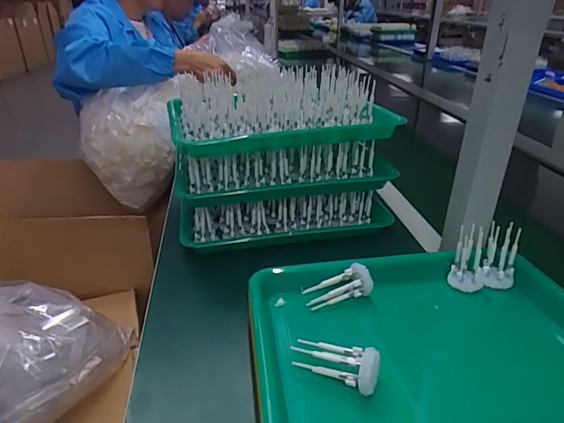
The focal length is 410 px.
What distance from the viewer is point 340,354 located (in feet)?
1.19

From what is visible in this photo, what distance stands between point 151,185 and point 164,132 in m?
0.14

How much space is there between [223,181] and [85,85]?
0.57 m

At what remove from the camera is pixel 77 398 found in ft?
1.99

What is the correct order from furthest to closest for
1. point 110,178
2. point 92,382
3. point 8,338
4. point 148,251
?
point 110,178 > point 148,251 > point 92,382 > point 8,338

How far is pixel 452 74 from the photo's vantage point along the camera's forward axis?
97.91 inches

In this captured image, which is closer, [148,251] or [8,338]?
[8,338]

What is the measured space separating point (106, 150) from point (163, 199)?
0.17 meters

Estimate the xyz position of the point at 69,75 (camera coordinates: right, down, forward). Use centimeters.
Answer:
(-48.5, -30.9, 93.5)

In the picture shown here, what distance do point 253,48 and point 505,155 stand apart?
0.80 meters

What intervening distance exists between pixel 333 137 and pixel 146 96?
57.6 cm

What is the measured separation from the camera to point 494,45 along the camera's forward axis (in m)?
0.43

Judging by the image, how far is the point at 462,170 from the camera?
0.54m

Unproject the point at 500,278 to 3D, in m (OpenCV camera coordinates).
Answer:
(0.257, 0.079, 0.480)

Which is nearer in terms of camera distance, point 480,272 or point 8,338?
point 480,272

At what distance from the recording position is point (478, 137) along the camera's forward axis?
0.50 meters

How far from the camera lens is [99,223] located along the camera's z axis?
0.83m

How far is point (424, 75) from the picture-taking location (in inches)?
97.81

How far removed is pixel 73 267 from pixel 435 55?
226.5 centimetres

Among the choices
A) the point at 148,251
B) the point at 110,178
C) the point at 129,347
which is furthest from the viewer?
the point at 110,178

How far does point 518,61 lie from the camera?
426 mm

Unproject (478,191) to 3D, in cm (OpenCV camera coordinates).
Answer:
(24.9, -2.5, 52.0)

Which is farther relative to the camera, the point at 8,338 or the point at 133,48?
the point at 133,48
